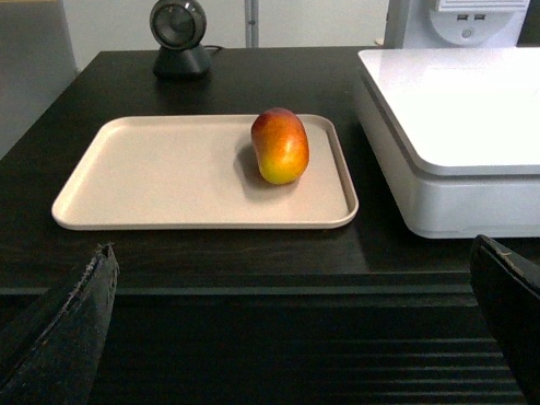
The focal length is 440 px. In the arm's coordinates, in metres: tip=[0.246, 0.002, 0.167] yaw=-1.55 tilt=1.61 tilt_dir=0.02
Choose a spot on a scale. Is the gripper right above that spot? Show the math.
Scale: pixel (478, 181)
Going straight down, the gripper lands: below the picture
Error right in the picture ≈ 0.174 m
Error up in the picture ≈ 0.218 m
Picture right, in the arm's axes = (cos(yaw), sin(yaw)) = (cos(-1.55), sin(-1.55)) = (0.021, -1.000)
Picture up, in the arm's axes = (-sin(yaw), cos(yaw)) = (1.000, 0.021)
Move = error right × picture right + error up × picture up = 0.174 × (0.021, -1.000) + 0.218 × (1.000, 0.021) = (0.222, -0.169) m
New position = tip + move = (0.246, 0.002) + (0.222, -0.169) = (0.468, -0.167) m
Distance to move = √(0.222² + (-0.169)²) = 0.279 m
Lined up (within 0.02 m)? 0.279 ≥ 0.02, so no
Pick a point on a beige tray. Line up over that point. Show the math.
Beige tray: pixel (150, 172)
Going straight down, the gripper lands: below the picture
Error right in the picture ≈ -0.122 m
Error up in the picture ≈ 0.351 m
Picture right, in the arm's axes = (cos(yaw), sin(yaw)) = (cos(-1.55), sin(-1.55)) = (0.021, -1.000)
Picture up, in the arm's axes = (-sin(yaw), cos(yaw)) = (1.000, 0.021)
Move = error right × picture right + error up × picture up = -0.122 × (0.021, -1.000) + 0.351 × (1.000, 0.021) = (0.348, 0.129) m
New position = tip + move = (0.246, 0.002) + (0.348, 0.129) = (0.594, 0.131) m
Distance to move = √(0.348² + 0.129²) = 0.371 m
Lined up before the move (within 0.02 m)? 0.371 ≥ 0.02, so no
